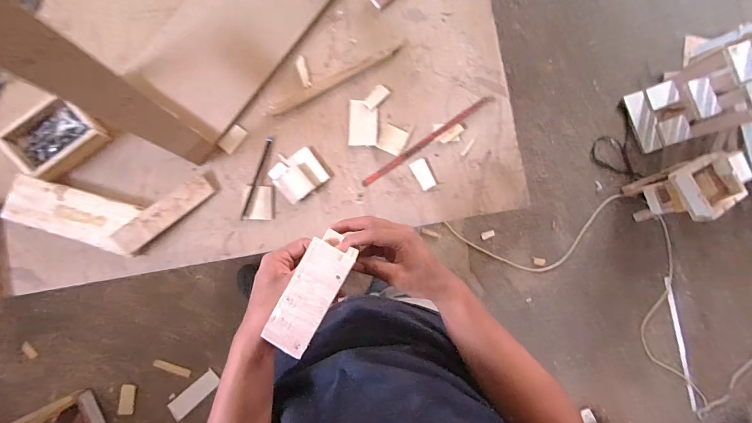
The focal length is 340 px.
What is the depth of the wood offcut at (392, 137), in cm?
66.5
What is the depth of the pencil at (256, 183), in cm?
63.0
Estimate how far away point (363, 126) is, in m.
0.665
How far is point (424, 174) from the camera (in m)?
0.663
